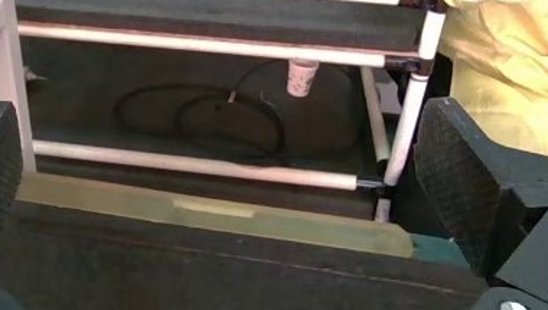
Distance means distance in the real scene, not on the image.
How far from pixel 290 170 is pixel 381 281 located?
67.3 centimetres

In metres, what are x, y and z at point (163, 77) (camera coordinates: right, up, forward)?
(-0.266, 0.187, 1.480)

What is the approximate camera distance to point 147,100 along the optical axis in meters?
1.409

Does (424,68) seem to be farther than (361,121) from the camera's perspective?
No

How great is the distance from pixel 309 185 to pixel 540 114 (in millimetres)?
417

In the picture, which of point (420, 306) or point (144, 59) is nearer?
point (420, 306)

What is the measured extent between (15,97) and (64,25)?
1.209 ft

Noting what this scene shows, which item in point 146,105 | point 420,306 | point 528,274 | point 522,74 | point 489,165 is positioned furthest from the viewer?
point 146,105

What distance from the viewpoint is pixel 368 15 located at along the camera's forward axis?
40.65 inches

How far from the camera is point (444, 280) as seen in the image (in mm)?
553

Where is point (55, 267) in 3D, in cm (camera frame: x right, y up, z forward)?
(-18.7, -9.7, 52.9)

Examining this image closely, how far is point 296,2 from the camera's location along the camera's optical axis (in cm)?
105.9

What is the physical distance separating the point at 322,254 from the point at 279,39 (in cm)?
51.1

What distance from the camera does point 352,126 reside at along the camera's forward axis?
143.7 centimetres

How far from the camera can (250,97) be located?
146.8 centimetres

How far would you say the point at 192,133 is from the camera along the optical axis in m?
1.346

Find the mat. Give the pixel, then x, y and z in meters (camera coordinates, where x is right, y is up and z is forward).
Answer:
(218, 297), at (-0.048, -0.117, 0.535)

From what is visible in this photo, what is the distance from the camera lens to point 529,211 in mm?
119
